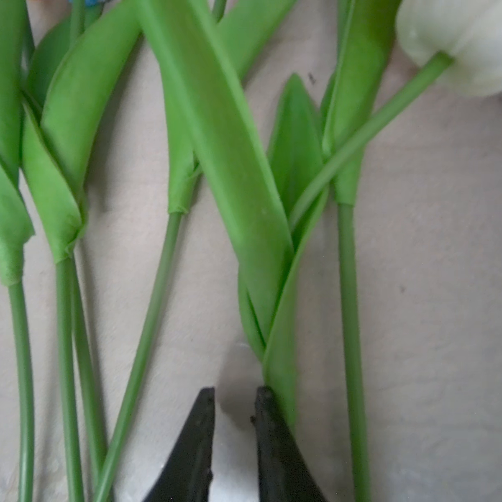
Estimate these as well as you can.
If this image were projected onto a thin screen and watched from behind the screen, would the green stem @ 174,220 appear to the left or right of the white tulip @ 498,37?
Right
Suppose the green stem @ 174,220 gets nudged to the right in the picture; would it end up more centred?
Yes
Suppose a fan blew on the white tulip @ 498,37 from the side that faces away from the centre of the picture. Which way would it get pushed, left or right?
Left
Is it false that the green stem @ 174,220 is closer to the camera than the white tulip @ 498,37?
Yes
